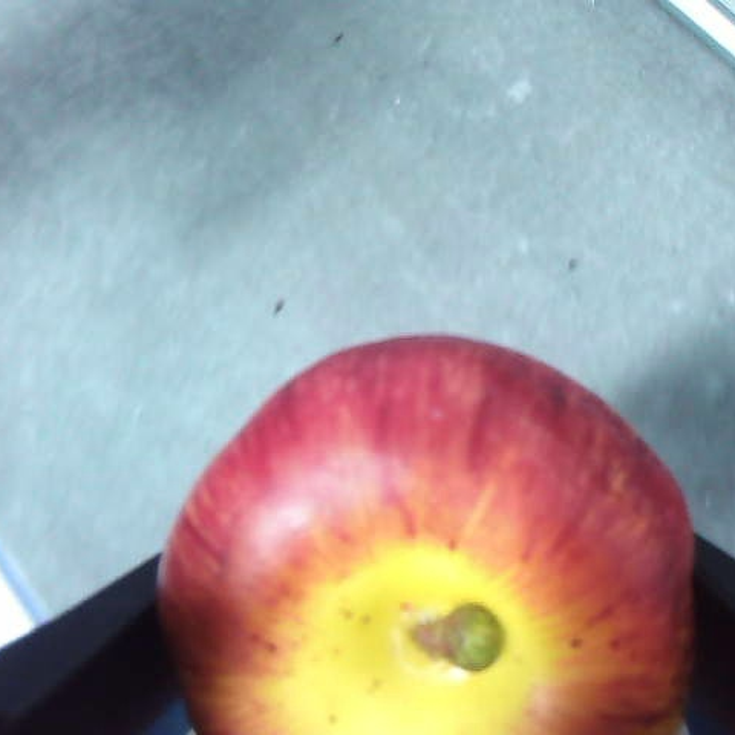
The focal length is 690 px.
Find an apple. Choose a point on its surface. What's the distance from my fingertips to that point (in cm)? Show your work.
Where the fingertips would meet: pixel (442, 531), depth ≈ 12.3 cm
Apple: pixel (434, 536), depth ≈ 7.3 cm
Forward = object depth − fingertip depth = 7.3 − 12.3 = -5.0 cm
Right of the fingertips ≈ -0.1 cm
Down from the fingertips ≈ -1.2 cm
Distance = √(forward² + right² + down²) = √((-5.0)² + (-0.1)² + (-1.2)²) = 5.1 cm
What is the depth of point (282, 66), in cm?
30.7
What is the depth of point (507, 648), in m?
0.074
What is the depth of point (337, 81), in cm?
30.3
